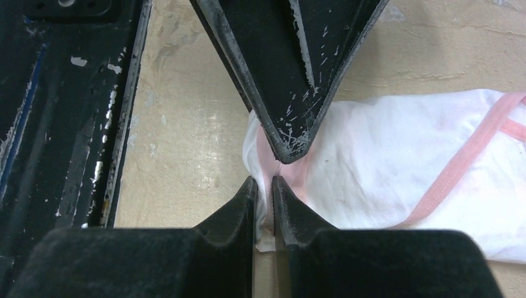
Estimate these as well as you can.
Determine if the fabric at [413, 162] is positioned left of the end effector.
Answer:
no
